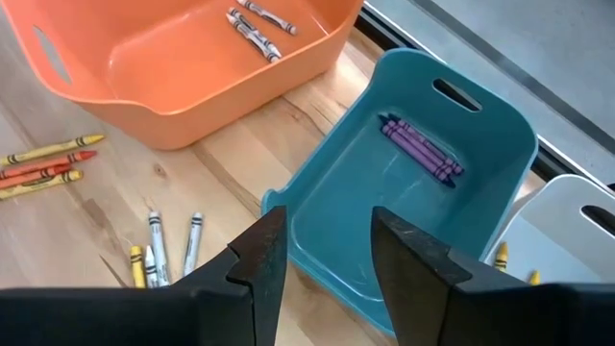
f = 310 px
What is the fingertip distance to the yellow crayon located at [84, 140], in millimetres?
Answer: About 302mm from the yellow crayon located at [84, 140].
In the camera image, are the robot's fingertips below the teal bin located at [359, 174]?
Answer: Yes.
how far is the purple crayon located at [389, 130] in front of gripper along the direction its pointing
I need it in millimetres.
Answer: 216mm in the pointing direction.
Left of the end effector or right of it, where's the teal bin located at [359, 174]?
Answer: Right, as far as I can tell.
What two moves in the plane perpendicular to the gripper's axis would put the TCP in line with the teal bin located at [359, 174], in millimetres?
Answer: To center the teal bin located at [359, 174] on the tool axis, the gripper moves 41mm to the right and 54mm down.
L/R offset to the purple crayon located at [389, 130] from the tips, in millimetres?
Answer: I'd say 74mm to the right.
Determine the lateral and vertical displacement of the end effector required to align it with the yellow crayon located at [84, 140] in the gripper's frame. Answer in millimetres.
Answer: The gripper should go 228mm to the left and 22mm down.
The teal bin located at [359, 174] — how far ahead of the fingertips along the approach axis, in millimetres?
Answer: Roughly 188mm ahead of the tips.
